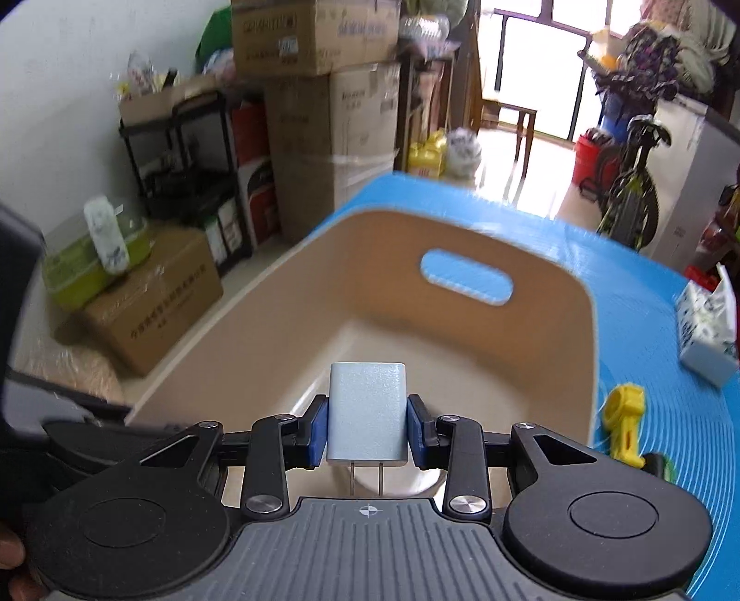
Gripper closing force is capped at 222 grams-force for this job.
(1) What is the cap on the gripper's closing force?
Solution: 222 grams-force
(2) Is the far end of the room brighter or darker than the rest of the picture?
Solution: It is brighter, with strong daylight washing out the glass area.
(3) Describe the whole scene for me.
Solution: A black gripper holds a small pale block with two thin metal pins over an open container on a blue-covered table. The room behind is cluttered with cardboard boxes, a rack and a bicycle. Daylight comes in through a large glass opening at the back.
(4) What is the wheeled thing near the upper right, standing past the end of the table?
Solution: It is a bicycle.
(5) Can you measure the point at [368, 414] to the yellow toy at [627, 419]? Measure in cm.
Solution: 25.0
